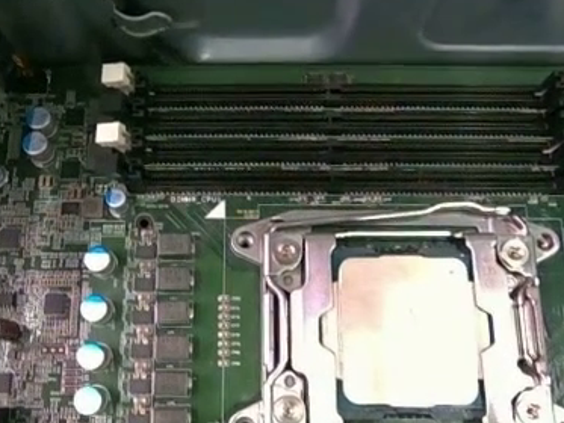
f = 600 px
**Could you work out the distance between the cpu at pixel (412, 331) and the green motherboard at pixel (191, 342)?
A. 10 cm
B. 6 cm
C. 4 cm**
B

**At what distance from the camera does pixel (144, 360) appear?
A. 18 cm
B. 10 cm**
A

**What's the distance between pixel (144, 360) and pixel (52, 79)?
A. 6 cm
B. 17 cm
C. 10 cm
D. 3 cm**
C

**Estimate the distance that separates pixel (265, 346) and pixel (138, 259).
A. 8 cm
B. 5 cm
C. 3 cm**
B

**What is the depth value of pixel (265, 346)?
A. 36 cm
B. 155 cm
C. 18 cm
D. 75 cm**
C

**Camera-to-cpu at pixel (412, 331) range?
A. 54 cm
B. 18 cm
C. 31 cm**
B

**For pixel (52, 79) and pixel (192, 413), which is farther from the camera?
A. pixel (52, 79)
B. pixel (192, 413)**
A

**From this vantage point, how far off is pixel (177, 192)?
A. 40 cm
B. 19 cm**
B

